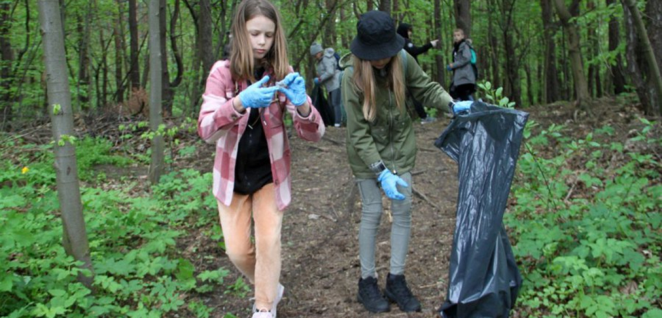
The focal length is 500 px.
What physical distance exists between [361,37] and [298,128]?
646mm

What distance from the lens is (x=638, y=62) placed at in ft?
22.1

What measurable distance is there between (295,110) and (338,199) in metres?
3.06

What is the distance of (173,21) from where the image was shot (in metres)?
12.2

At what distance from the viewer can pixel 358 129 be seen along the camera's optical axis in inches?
115

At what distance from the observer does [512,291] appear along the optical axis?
275 cm

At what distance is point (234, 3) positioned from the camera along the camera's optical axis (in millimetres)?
7828

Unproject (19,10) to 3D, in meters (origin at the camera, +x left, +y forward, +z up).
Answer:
(7.07, 11.28, 3.37)

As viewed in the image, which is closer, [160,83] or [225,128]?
[225,128]

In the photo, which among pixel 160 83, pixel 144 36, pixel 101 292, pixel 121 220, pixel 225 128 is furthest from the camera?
pixel 144 36

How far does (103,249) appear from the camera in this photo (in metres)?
3.73

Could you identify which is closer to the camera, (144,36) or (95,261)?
(95,261)

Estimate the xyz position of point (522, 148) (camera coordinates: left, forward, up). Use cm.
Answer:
(-253, 657, 14)

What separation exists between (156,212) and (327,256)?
5.41 ft

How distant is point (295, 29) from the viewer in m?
9.04

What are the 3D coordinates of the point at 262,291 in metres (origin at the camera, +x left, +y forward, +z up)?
(0.40, 2.91, -0.77)

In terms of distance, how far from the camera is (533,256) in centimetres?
317

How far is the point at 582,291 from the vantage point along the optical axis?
113 inches

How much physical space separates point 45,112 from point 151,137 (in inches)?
232

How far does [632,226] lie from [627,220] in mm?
529

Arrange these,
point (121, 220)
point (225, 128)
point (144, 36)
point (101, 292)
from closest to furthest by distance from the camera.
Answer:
point (225, 128) → point (101, 292) → point (121, 220) → point (144, 36)

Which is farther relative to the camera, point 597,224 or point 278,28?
point 597,224

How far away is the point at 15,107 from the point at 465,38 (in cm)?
892
